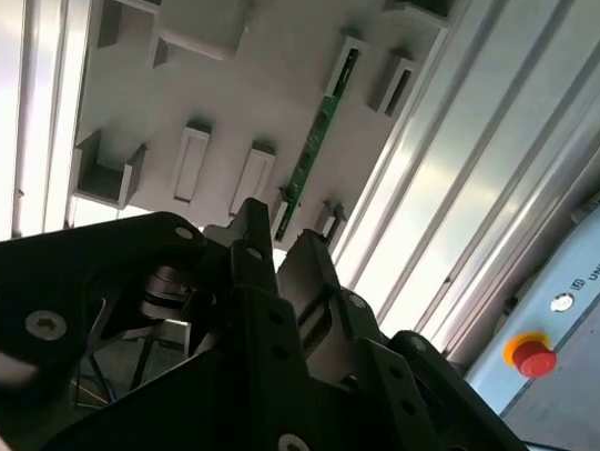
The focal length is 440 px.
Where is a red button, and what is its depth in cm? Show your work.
Position in the image: (534, 359)
Opposite edges: (520, 345), (548, 373)
Size in the image = sqrt((548 - 520)^2 + (373 - 345)^2) = 40 px
Real size ≈ 3.2 cm
Depth = focal length * real size / size in the image = 440 * 3.2 / 40 = 35.2 cm
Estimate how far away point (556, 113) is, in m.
0.306
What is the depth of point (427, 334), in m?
0.407
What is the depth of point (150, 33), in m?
0.276
